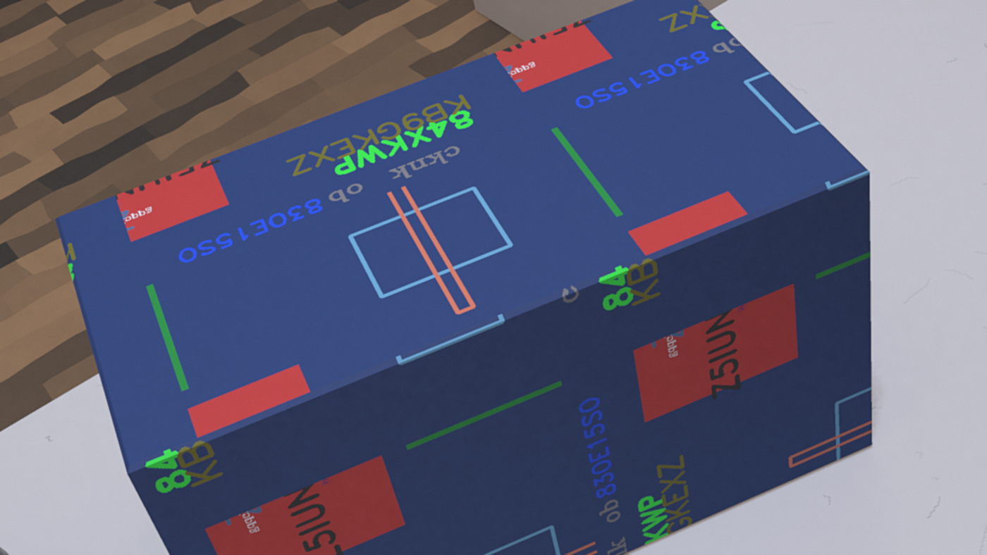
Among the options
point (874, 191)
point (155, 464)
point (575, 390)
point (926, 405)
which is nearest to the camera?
point (155, 464)

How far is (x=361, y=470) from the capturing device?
251 mm

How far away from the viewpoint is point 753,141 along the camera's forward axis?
0.862ft

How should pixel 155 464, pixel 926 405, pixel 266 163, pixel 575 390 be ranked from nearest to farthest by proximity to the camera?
pixel 155 464 < pixel 575 390 < pixel 266 163 < pixel 926 405

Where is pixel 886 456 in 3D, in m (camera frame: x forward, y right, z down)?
(0.299, 0.076, 0.035)

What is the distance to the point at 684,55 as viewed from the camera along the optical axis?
0.28 meters

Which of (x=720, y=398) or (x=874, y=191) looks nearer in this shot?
(x=720, y=398)

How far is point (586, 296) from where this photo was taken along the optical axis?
0.809 feet

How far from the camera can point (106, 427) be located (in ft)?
1.12

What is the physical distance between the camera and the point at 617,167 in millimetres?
264

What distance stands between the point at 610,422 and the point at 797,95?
0.485 feet

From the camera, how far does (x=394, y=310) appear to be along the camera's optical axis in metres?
0.25

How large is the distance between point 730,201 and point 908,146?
0.13 m

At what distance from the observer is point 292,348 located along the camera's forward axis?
0.805ft

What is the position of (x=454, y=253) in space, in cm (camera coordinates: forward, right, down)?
(25.5, -0.6, -0.4)

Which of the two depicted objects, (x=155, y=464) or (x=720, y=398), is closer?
(x=155, y=464)

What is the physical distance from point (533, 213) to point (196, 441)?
6.8cm

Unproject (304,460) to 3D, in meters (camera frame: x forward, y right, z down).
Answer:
(0.245, -0.030, 0.029)

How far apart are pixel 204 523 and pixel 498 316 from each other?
0.188 feet

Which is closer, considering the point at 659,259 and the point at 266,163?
the point at 659,259

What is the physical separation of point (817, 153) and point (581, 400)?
57 millimetres

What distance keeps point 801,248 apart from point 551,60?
6.3cm

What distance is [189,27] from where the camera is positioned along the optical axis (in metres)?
1.84
